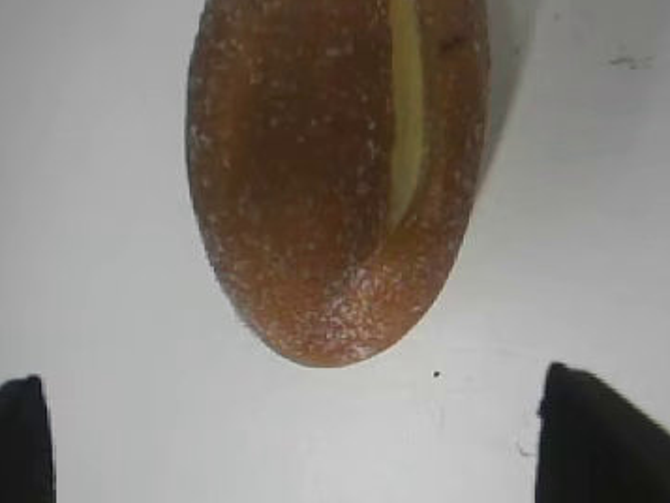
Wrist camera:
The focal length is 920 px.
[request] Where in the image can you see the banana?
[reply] not visible
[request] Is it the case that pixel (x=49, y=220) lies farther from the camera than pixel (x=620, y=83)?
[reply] yes
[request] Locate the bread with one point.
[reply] (x=338, y=92)
